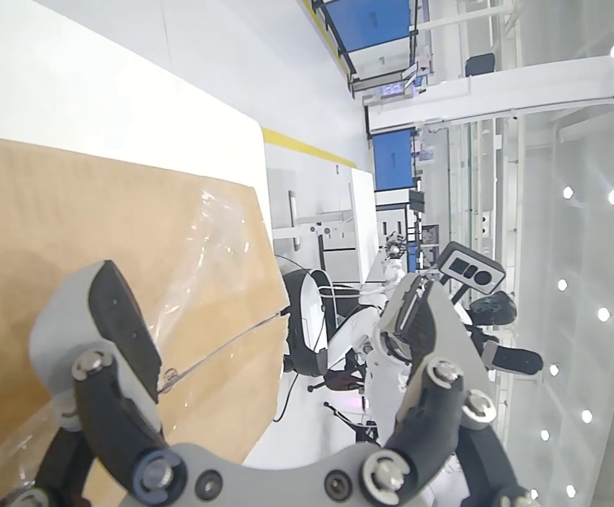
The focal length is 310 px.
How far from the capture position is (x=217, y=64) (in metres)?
1.661

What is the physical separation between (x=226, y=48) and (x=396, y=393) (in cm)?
200.5

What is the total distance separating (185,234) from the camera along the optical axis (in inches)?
7.40

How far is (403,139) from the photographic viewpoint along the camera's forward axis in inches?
279.87

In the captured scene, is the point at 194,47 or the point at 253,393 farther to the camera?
the point at 194,47

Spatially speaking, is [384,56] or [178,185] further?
[384,56]

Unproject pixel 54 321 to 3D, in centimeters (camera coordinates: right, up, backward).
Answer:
(-6.5, -1.7, -7.0)

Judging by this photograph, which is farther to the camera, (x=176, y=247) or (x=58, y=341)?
(x=176, y=247)

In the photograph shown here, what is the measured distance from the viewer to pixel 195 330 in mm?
185

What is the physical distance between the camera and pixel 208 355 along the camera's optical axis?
19.8 cm

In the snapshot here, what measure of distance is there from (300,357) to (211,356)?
1.955 metres

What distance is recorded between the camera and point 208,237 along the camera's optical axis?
0.211 meters

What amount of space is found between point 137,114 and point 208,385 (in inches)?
13.12

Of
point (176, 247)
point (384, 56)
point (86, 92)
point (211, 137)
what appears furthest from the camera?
point (384, 56)

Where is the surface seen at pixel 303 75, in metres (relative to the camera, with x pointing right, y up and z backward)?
(-0.039, 1.756, -3.084)

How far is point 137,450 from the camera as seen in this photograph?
0.199 ft

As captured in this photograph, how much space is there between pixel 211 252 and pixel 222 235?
21mm

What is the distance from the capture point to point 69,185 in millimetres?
123

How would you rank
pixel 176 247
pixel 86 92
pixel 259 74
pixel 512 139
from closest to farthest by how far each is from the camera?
1. pixel 176 247
2. pixel 86 92
3. pixel 259 74
4. pixel 512 139

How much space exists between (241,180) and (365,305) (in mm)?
1691

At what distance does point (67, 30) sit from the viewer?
0.896ft

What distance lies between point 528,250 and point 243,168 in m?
7.269

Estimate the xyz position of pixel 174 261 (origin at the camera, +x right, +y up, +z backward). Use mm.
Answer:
(-78, -5, -174)
